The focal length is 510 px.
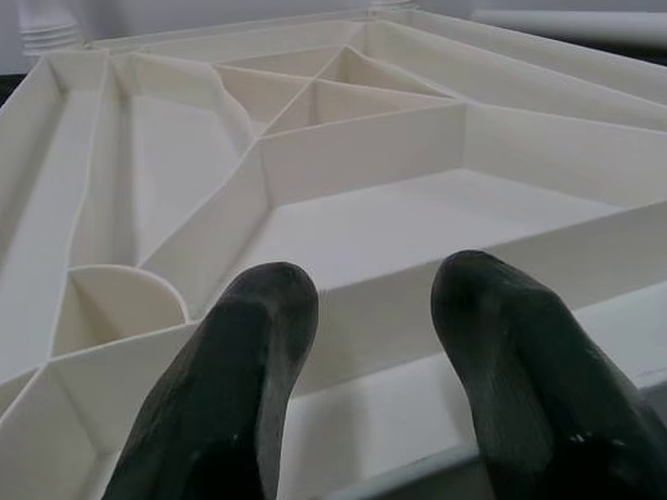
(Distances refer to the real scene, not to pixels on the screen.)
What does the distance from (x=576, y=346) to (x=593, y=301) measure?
0.091 metres

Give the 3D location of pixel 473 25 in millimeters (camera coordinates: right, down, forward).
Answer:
(114, -184, 400)

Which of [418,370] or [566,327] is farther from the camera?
[418,370]

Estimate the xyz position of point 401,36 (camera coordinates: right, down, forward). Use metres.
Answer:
(0.059, -0.186, 0.427)

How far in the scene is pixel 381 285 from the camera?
0.403 ft

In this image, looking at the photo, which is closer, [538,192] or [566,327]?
[566,327]

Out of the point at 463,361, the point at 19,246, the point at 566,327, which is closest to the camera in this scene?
the point at 566,327

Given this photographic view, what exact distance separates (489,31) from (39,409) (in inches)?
15.22

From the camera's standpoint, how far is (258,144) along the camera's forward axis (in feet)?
0.716

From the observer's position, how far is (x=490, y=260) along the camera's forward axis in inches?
3.61

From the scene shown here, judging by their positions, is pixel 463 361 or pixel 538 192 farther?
pixel 538 192

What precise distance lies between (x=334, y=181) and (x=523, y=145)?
8.9 cm

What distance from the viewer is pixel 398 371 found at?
132 mm

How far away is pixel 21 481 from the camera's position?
89mm

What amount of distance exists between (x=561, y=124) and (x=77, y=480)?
216 mm

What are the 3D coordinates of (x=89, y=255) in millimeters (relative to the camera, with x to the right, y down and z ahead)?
(-81, 2, 162)

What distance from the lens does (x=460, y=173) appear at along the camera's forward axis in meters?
0.240

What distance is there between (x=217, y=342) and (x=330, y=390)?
67mm

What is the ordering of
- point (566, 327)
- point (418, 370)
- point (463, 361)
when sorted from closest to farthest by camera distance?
point (566, 327), point (463, 361), point (418, 370)

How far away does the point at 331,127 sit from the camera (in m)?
0.229

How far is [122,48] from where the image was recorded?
40.0 centimetres

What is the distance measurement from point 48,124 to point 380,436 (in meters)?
0.283

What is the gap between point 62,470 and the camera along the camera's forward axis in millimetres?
100
